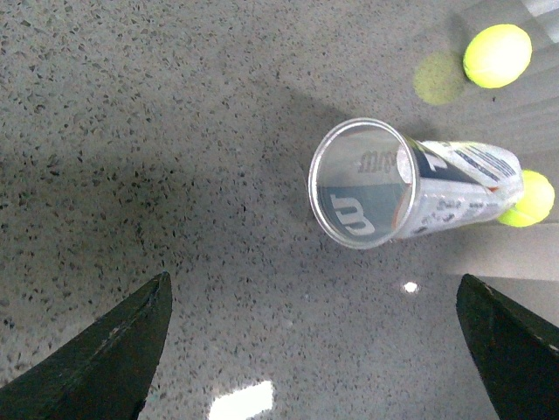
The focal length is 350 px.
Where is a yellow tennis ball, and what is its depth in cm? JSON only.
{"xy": [498, 56], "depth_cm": 37.8}
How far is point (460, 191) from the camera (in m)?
0.209
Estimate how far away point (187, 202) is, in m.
0.173
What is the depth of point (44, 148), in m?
0.136
